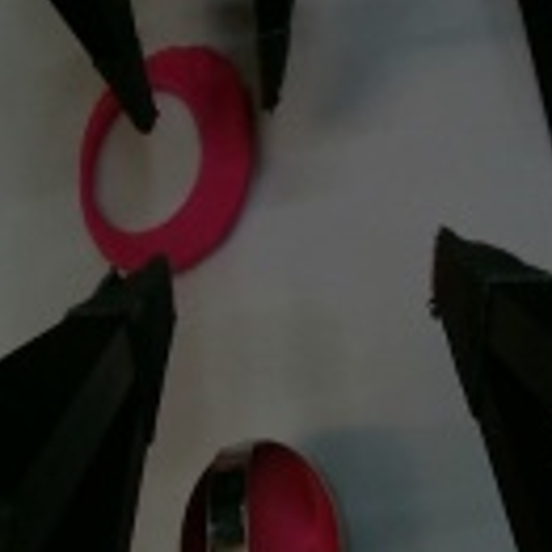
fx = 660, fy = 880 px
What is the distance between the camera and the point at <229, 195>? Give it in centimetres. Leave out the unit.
26.7
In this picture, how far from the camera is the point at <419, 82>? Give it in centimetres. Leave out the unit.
26.7
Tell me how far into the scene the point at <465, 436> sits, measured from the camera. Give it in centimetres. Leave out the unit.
23.4
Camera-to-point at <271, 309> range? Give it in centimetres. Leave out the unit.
25.9
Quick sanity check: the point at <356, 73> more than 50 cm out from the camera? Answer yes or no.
No
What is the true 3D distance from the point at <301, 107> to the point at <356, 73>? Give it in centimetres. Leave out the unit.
2.5
